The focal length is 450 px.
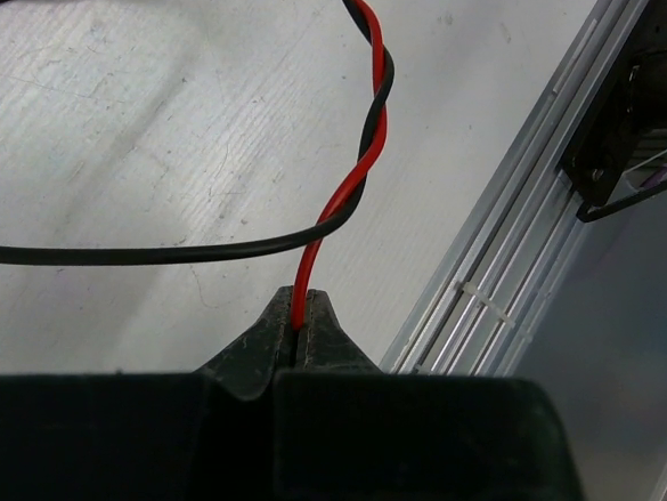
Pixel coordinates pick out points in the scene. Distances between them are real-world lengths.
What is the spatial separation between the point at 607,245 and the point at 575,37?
19.4 cm

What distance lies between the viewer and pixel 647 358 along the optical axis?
51.5 cm

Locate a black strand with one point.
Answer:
[380,99]

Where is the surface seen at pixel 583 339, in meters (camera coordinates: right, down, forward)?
(0.241, 0.086, 0.435)

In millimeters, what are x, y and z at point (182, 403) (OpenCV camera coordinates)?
(-13, 13, 37)

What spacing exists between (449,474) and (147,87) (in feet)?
0.67

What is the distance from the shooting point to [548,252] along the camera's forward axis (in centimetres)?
38.0

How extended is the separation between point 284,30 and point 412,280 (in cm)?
16.9

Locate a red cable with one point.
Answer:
(301, 297)

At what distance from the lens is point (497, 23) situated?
29.6 centimetres

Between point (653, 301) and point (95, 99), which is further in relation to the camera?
point (653, 301)

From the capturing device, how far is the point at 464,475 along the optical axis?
31 millimetres

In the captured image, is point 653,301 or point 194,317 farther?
point 653,301

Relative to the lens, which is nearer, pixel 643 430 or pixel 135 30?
pixel 135 30

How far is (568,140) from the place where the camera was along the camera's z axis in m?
0.36

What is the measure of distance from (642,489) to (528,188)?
0.49m

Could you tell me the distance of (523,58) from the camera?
31.7cm

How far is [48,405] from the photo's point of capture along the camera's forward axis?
0.03 m

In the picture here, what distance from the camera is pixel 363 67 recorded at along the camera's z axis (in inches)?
9.80
